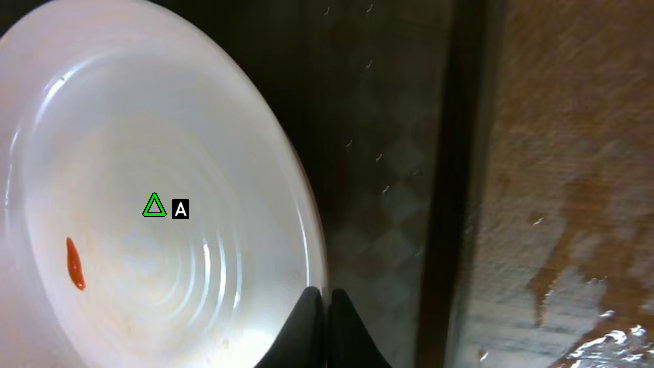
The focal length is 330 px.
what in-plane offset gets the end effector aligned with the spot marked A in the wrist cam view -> Left 7.3 cm and up 0.3 cm.
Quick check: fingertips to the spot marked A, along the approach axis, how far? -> About 5.3 cm.
